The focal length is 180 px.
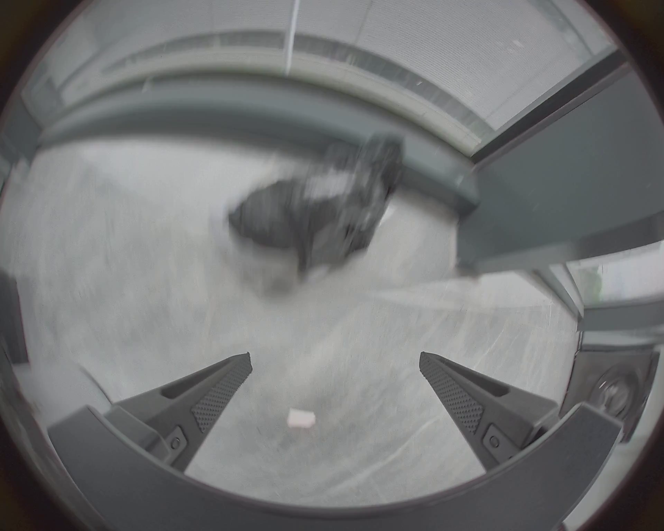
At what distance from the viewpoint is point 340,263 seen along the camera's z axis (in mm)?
172

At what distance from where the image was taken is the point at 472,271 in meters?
0.223
